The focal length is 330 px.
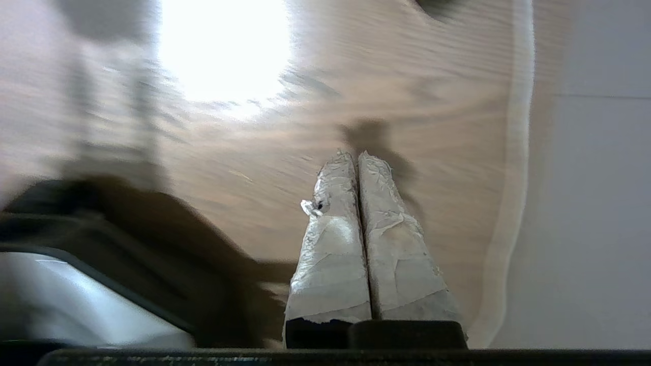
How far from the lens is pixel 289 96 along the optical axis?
0.513m

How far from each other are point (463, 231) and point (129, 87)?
1.996 ft

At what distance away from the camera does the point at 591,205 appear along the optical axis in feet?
1.643

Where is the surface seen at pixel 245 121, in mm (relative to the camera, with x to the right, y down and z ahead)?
(-130, -99, 518)

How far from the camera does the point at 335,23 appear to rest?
49.0 cm

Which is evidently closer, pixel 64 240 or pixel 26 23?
pixel 64 240

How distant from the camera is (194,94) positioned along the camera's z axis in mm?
501

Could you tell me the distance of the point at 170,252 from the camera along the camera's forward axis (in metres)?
0.541

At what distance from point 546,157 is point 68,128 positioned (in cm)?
78.3

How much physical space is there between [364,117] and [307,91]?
0.100 metres

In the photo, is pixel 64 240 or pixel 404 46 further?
pixel 404 46

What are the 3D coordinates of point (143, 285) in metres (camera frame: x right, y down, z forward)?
(-0.191, 0.106, 0.338)

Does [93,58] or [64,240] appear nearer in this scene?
[64,240]

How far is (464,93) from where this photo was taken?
1.752 ft

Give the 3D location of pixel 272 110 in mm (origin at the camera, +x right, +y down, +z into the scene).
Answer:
(-87, -117, 517)

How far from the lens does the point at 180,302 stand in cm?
36.9

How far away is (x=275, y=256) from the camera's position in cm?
59.5

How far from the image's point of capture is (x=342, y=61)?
0.505 metres

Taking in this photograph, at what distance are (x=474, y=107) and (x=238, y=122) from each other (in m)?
0.386

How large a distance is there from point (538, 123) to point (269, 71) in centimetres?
46.1

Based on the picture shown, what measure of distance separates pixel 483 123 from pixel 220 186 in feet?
1.484
